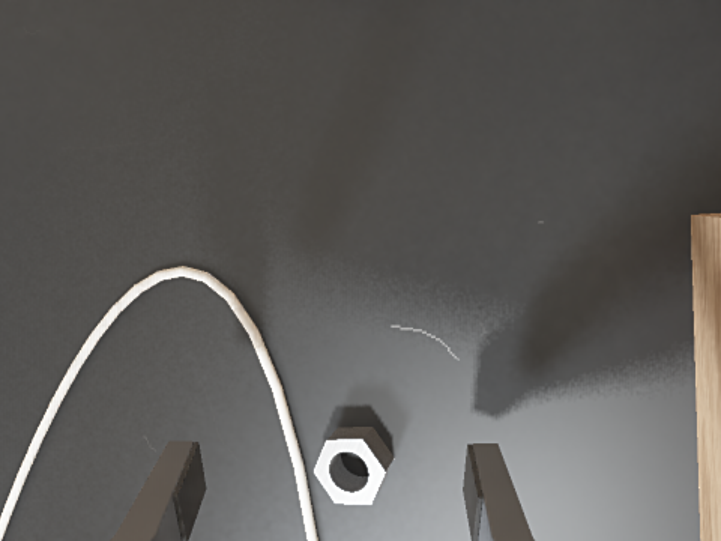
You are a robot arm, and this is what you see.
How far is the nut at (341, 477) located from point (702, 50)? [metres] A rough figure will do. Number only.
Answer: 0.15
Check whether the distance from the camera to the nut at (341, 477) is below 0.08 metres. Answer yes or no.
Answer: No.
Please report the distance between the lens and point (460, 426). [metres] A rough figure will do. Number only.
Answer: 0.16
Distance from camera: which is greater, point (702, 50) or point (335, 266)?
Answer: point (335, 266)
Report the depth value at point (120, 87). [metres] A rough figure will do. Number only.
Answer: 0.19
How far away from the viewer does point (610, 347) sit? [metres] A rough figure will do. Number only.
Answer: 0.15
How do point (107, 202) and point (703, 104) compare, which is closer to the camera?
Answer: point (703, 104)
